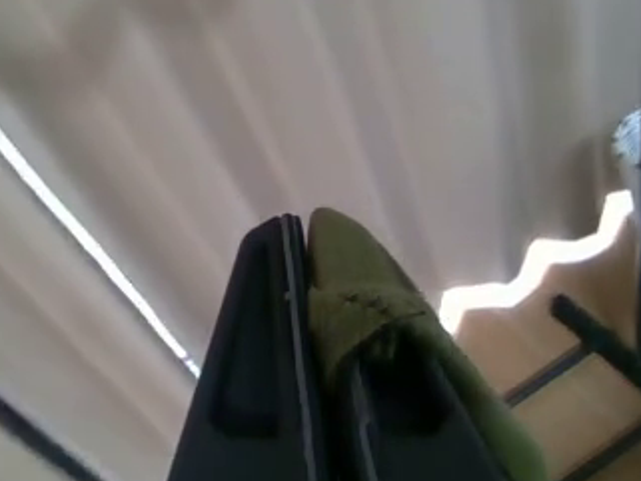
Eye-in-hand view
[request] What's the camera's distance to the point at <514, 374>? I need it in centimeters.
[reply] About 119.2 cm.
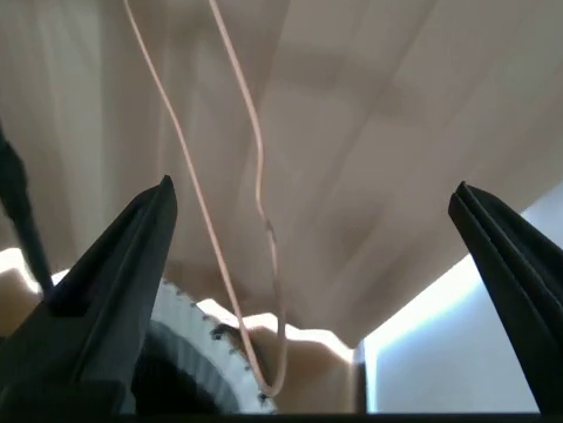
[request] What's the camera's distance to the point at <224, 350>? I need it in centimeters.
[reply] About 63.8 cm.
